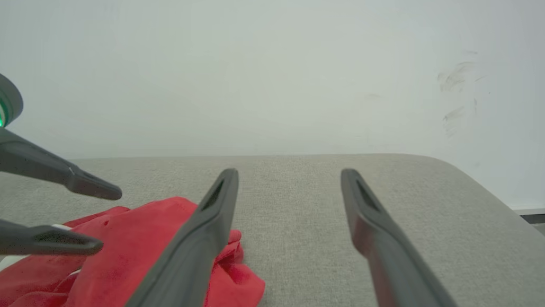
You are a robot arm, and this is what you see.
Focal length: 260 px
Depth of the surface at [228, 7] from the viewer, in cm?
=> That's 52.4 cm.
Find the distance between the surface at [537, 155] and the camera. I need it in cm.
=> I'd estimate 64.8 cm.
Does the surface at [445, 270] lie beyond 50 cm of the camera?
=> nope
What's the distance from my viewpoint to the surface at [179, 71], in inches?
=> The camera is 22.6 in from the surface at [179, 71].
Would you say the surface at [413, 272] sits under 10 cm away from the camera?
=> yep
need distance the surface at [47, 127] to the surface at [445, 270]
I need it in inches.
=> The distance is about 32.6 in.
